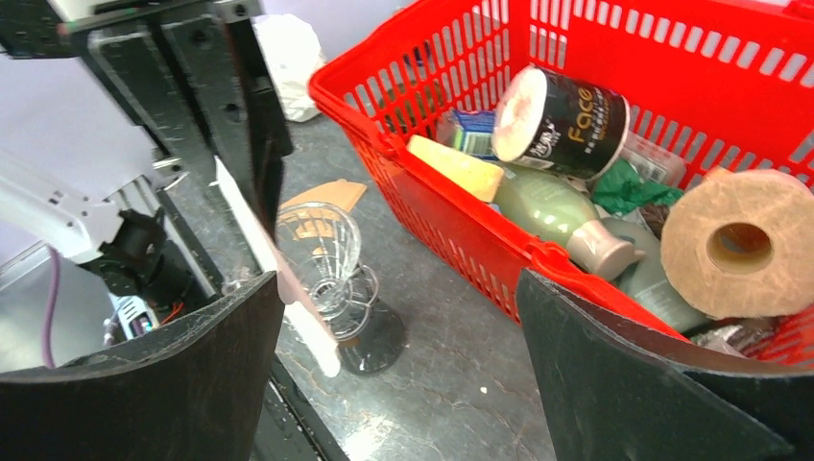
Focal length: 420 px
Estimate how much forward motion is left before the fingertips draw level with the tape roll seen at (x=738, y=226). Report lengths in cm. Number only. 12.8
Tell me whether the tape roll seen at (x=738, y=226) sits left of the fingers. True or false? False
